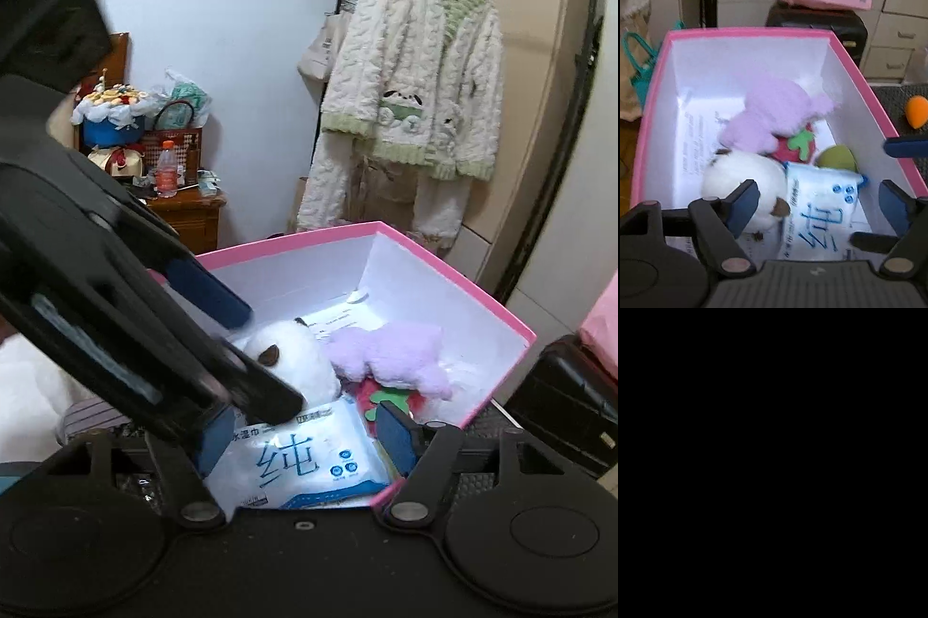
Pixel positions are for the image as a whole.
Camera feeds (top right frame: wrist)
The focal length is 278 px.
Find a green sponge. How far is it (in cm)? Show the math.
Location: (836, 157)
Edge pixels: (819, 154), (855, 159)
Size in pixels = √((855 − 819)² + (159 − 154)²) = 36 px
Real size ≈ 4.0 cm
Distance from the camera = focal length × real size / size in pixels = 278 × 4.0 / 36 = 30.9 cm
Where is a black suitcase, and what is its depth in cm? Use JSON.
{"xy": [816, 19], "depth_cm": 92.1}
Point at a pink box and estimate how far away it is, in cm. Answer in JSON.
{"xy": [745, 31], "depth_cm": 31.2}
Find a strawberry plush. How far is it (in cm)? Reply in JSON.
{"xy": [799, 145], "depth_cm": 30.0}
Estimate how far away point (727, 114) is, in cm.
35.3
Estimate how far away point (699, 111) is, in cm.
34.7
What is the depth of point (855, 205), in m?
0.259
